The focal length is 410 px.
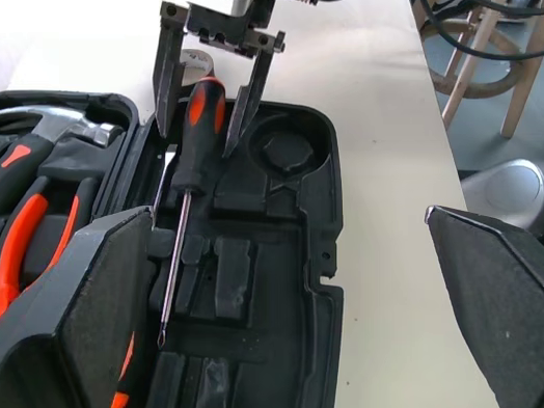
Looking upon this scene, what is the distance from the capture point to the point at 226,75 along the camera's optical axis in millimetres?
339

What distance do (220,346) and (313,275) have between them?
63 mm

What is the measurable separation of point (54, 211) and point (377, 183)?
0.22m

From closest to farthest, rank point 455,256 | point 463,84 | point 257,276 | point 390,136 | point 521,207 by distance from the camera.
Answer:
point 455,256 < point 257,276 < point 390,136 < point 521,207 < point 463,84

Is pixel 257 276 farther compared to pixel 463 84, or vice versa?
pixel 463 84

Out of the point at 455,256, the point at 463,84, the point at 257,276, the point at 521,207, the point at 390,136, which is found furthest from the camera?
the point at 463,84

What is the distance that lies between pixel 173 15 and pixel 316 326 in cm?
19.5

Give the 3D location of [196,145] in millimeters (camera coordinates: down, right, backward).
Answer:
(-38, -49, -268)

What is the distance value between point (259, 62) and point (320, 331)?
0.539ft

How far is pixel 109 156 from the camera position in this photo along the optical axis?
0.28 meters

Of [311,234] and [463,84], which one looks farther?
[463,84]

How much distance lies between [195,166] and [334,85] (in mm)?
152

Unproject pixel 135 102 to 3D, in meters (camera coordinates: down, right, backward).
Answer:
(-0.080, -0.107, -0.317)

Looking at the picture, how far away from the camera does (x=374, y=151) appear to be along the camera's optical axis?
31.2 cm

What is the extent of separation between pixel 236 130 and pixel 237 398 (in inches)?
6.41

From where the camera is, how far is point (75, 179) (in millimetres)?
273

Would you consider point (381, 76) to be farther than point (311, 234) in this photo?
Yes

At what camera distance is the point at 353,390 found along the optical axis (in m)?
0.23

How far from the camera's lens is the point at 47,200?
0.27 m

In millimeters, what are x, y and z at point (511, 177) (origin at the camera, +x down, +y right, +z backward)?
(-30, 261, -453)

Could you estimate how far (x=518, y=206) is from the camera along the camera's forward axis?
1.425ft

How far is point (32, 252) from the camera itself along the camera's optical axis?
9.73 inches

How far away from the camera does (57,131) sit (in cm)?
29.6
